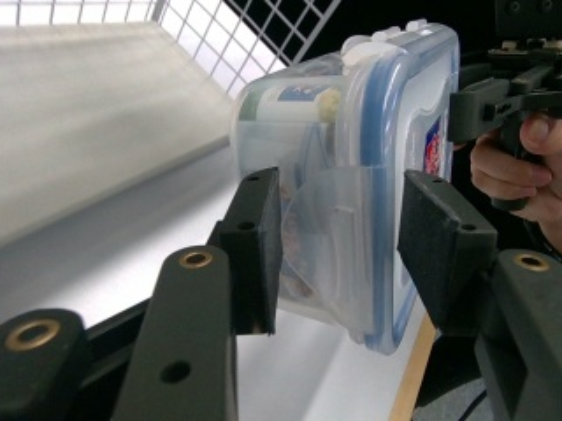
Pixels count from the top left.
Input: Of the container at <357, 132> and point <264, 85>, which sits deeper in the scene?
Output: Point <264, 85>.
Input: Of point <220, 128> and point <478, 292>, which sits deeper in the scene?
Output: Point <220, 128>.
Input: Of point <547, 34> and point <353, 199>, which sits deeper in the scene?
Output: Point <547, 34>.
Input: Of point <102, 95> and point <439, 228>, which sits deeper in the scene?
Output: Point <102, 95>.
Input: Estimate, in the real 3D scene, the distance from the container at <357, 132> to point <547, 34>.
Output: Approx. 198 mm.
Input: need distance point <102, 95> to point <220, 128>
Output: Approx. 100 mm.
